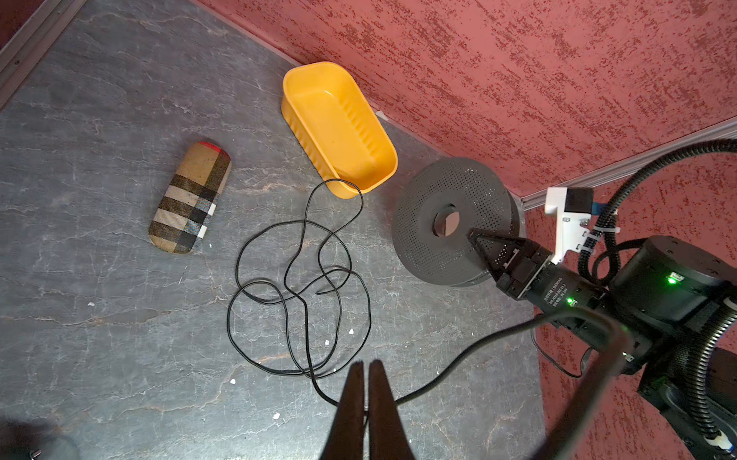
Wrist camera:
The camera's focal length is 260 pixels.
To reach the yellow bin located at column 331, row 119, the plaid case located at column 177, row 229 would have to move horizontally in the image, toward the right.
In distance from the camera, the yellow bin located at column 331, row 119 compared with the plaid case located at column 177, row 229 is farther.
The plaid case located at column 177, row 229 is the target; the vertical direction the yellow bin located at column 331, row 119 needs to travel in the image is down.
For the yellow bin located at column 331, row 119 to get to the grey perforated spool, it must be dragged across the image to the right.
